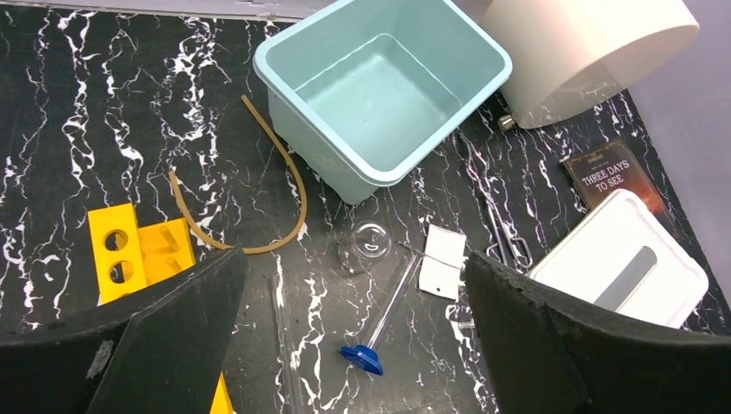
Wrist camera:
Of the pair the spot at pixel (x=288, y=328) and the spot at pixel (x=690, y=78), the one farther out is the spot at pixel (x=690, y=78).
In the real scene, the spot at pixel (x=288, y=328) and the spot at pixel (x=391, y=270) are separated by 15.6 centimeters, point to point.
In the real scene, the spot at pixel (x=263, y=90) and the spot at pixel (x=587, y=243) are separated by 56.1 centimeters, point to point.
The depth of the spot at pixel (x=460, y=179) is 59.0 centimeters.
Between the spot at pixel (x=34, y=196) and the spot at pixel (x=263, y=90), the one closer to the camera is the spot at pixel (x=34, y=196).
